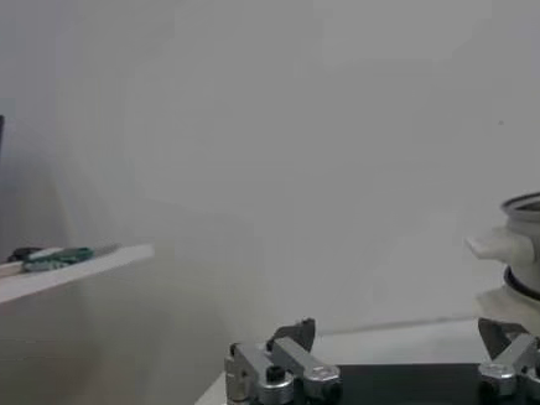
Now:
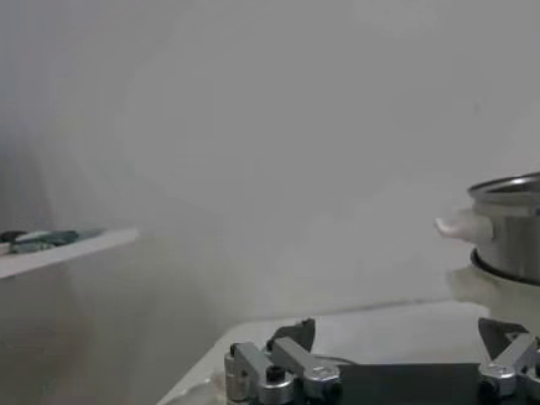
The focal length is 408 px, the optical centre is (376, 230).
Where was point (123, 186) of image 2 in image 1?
[137, 202]
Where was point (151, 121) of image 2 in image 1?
[166, 137]
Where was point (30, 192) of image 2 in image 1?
[44, 209]
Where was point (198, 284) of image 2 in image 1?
[212, 302]
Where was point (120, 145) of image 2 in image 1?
[135, 161]
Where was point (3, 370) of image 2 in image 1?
[13, 390]
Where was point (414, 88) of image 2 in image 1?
[433, 102]
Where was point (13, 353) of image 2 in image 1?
[23, 372]
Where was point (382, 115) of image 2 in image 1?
[400, 130]
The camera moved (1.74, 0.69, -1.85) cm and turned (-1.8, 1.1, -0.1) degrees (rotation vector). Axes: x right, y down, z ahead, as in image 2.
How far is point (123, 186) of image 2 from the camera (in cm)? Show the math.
Same point in image 1: (137, 202)
Lens distortion: small
With the camera's turn undone = (137, 202) rotated by (1.8, -1.1, 0.1) degrees = (126, 188)
Shift in x = 126 - 123 = 3 px, too small to triangulate
Depth by eye ≈ 72.4 cm
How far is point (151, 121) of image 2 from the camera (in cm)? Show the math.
Same point in image 1: (166, 137)
Lens distortion: small
With the camera's turn undone = (166, 137) rotated by (1.8, -1.1, 0.1) degrees = (154, 122)
Shift in x = 154 - 151 = 3 px, too small to triangulate
Depth by eye ≈ 70.1 cm
